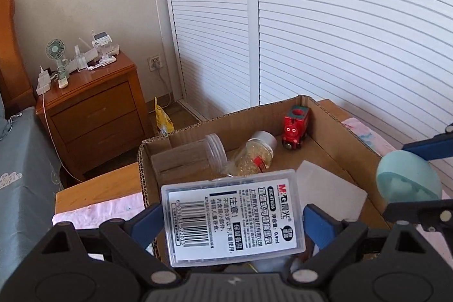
Quick check: width of the case? I need it in centimeters. Leave out the unit. 5.2
